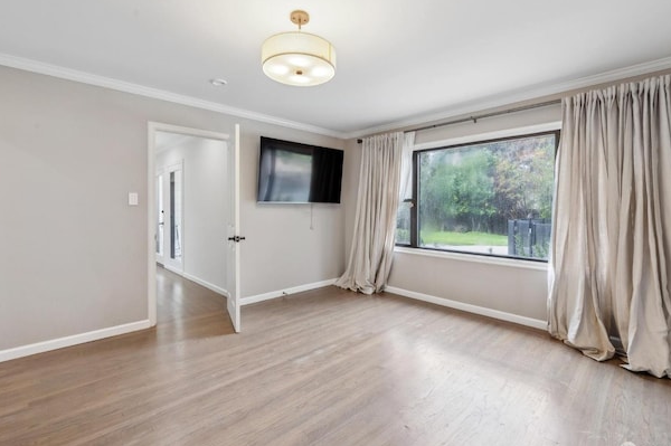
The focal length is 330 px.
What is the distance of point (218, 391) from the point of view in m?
2.20

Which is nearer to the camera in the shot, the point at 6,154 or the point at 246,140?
the point at 6,154

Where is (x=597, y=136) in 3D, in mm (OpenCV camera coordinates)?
(2317, -761, 2868)

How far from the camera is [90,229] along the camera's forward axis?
301 cm

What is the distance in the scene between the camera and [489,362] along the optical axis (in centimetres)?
262

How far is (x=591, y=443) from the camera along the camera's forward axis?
1.72 meters

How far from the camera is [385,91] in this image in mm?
3371

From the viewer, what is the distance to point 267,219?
4433mm

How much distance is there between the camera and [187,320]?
11.8 ft

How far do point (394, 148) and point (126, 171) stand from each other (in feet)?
10.4

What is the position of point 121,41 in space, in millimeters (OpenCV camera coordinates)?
(-1566, -1325, 2389)

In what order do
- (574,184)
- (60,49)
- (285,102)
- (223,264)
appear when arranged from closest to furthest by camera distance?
(60,49)
(574,184)
(285,102)
(223,264)

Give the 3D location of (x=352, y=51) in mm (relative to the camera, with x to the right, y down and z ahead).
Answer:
(135, -1328, 2527)

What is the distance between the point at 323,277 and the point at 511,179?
9.69 ft

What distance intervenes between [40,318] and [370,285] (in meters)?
3.58

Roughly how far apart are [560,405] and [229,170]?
352cm

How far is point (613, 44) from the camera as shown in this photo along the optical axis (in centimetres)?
240

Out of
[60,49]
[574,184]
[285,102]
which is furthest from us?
[285,102]

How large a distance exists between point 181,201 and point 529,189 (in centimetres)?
536

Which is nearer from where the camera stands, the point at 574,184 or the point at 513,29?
the point at 513,29

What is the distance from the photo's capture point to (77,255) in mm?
2952

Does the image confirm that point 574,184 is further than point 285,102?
No

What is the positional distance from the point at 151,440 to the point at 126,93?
301 centimetres
